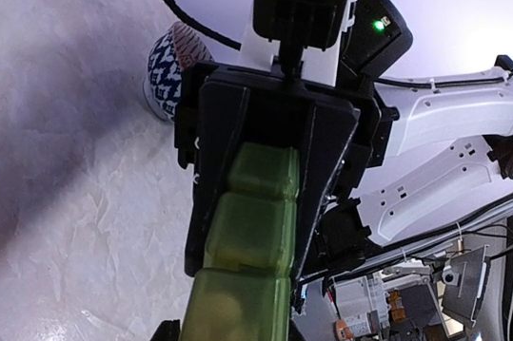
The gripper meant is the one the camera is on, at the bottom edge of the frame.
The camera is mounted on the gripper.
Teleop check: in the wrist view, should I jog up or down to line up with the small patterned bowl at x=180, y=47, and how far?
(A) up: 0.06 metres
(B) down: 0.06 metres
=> (A) up: 0.06 metres
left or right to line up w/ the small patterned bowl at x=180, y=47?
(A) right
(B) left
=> (B) left
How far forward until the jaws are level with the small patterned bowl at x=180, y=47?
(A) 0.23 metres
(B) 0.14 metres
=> (A) 0.23 metres
